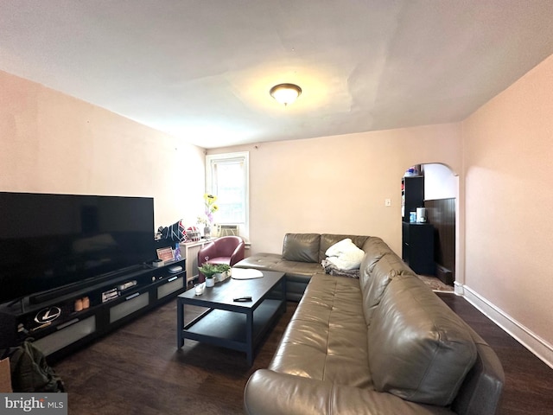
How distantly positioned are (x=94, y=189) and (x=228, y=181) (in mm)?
2281

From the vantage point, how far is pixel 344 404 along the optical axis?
82cm

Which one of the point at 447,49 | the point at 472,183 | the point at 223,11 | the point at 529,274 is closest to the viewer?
the point at 223,11

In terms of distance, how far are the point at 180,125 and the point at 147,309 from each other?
8.31ft

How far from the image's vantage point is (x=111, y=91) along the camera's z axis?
2.31 m

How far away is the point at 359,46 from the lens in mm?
1683

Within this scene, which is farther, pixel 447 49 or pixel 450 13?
pixel 447 49

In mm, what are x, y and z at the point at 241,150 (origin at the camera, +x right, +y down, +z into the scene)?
(-690, -1116, 4367)

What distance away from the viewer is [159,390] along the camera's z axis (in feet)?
5.20

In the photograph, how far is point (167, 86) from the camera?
223 centimetres

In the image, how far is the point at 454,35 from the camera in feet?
5.13

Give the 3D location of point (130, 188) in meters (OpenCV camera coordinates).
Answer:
(-2.03, -0.26, 3.08)

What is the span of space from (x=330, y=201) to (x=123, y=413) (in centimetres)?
342

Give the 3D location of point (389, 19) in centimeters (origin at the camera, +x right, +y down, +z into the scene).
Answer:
(73, -122, 144)

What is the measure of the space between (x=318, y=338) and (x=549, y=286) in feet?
6.77

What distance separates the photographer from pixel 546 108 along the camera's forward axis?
188cm

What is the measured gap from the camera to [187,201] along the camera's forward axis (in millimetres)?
4098

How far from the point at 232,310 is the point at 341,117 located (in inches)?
107

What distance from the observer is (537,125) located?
77.7 inches

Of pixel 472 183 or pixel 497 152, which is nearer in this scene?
pixel 497 152

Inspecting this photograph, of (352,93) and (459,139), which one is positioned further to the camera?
(459,139)

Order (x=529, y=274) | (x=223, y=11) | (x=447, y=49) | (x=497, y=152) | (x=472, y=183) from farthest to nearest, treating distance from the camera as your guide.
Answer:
(x=472, y=183) > (x=497, y=152) > (x=529, y=274) > (x=447, y=49) > (x=223, y=11)

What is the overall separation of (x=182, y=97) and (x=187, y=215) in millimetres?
2229
